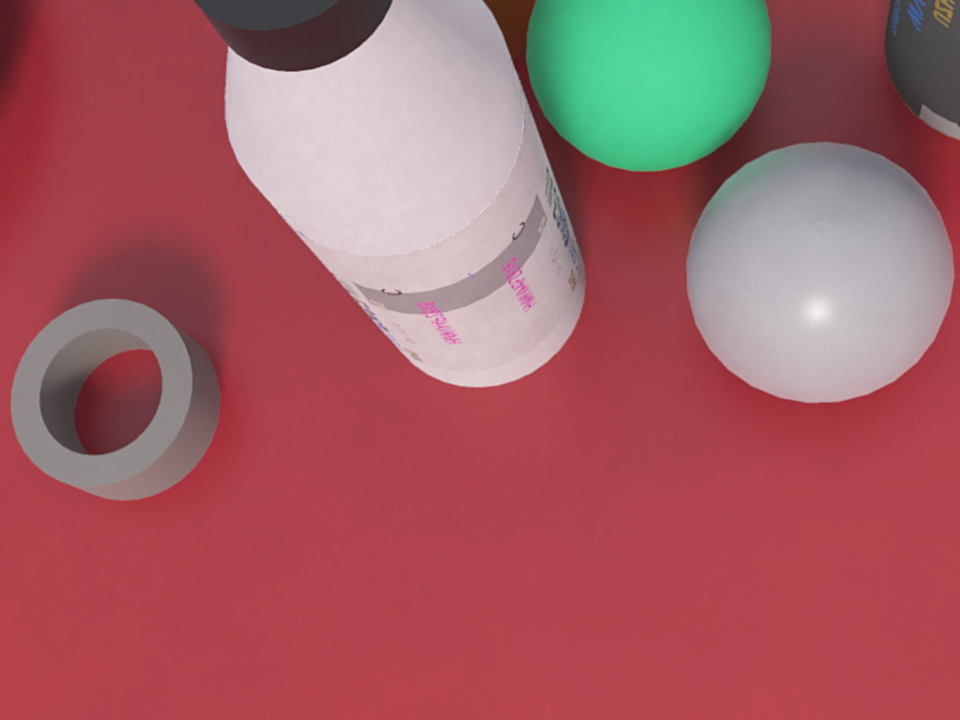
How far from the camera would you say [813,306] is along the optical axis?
0.955ft

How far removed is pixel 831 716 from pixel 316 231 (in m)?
0.160

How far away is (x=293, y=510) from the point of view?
355 millimetres

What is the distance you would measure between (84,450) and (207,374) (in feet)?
0.128

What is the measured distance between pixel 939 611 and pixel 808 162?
0.104m

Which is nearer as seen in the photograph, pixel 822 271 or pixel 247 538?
pixel 822 271

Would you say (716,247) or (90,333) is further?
(90,333)

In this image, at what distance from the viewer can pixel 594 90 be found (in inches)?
12.55

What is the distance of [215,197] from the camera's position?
1.255 feet

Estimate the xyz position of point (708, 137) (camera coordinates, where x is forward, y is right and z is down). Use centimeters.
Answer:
(32.7, 5.2, -5.0)

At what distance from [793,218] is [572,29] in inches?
2.62

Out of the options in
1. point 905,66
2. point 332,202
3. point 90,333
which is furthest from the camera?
point 90,333

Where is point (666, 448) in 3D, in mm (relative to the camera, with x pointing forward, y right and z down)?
(342, 44, 21)

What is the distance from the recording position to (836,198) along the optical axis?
0.960 ft

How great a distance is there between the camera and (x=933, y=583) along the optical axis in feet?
1.060

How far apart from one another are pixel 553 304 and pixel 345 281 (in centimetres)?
5.7

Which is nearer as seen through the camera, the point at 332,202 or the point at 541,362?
the point at 332,202

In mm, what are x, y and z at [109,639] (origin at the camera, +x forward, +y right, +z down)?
(355, -91, 68)

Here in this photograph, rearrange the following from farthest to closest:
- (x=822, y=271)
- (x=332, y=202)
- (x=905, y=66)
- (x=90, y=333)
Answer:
(x=90, y=333)
(x=905, y=66)
(x=822, y=271)
(x=332, y=202)

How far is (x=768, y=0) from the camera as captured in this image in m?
0.368

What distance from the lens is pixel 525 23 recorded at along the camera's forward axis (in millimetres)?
370

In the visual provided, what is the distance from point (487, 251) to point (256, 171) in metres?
0.050

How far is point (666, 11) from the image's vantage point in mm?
311
